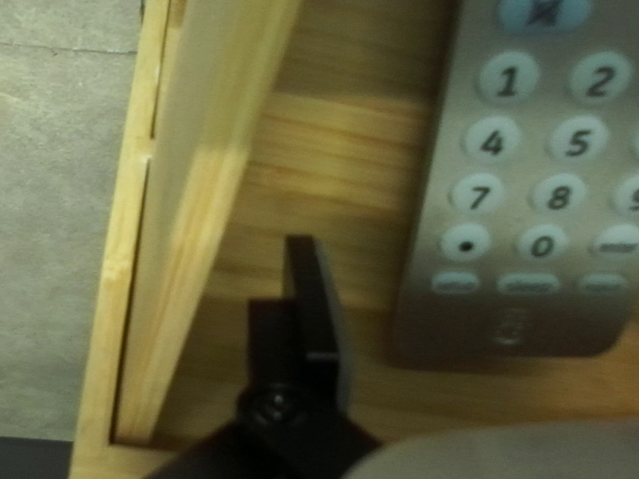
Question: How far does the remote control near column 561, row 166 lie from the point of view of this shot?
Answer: 15.1 cm

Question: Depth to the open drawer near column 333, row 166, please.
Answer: 17.5 cm

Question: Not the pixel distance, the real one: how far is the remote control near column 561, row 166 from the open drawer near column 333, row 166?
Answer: 4.8 cm

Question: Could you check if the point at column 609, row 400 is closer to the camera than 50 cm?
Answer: yes

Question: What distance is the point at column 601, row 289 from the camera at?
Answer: 17.3 cm

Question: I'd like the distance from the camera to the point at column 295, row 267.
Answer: 13.5 cm

